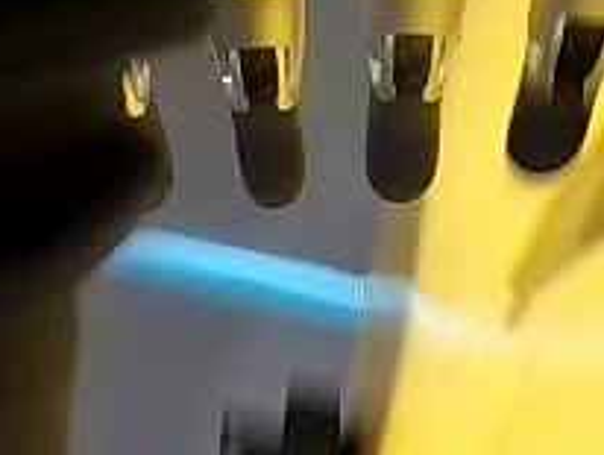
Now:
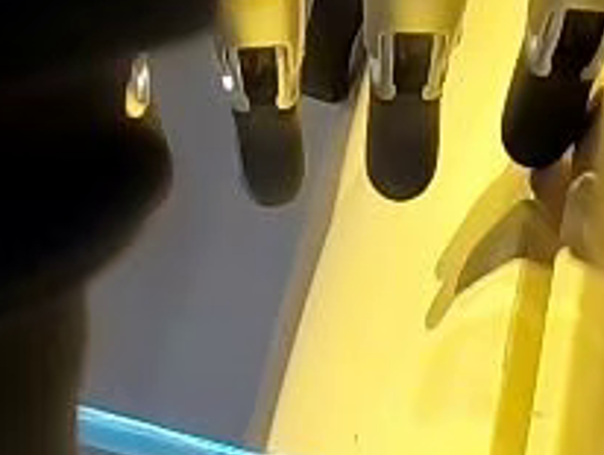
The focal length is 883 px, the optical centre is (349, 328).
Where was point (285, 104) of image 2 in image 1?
on the gripper
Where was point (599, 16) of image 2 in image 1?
on the gripper
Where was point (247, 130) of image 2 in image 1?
on the gripper
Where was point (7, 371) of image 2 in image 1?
on the gripper
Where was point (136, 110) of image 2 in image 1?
on the gripper
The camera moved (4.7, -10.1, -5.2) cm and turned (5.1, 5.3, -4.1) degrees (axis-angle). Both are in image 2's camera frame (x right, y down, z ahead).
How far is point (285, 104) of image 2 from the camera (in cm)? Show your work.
Match in image 1: it moves with the camera, so can't triangulate
Estimated depth ≈ 13.8 cm
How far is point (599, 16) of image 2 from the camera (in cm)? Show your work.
Match in image 1: it moves with the camera, so can't triangulate
Estimated depth ≈ 10.4 cm
